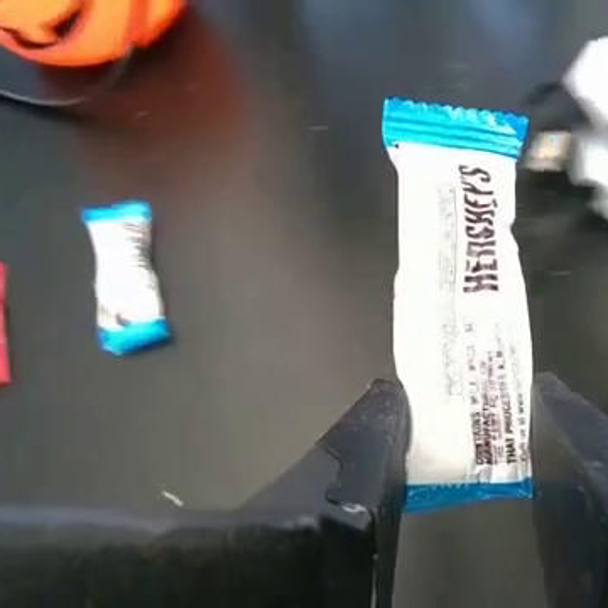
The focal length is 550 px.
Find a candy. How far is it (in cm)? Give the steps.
Position in the image: (132, 323)
Endpoints: (94, 283), (154, 273)
Apparent size = sqrt((154 - 94)^2 + (283 - 273)^2) = 61 px
Actual size: about 3.5 cm
Distance from the camera = focal length * actual size / apparent size = 550 * 3.5 / 61 = 31.6 cm
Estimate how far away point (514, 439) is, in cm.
8.9
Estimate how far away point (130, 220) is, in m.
0.327
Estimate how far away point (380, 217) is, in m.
0.333
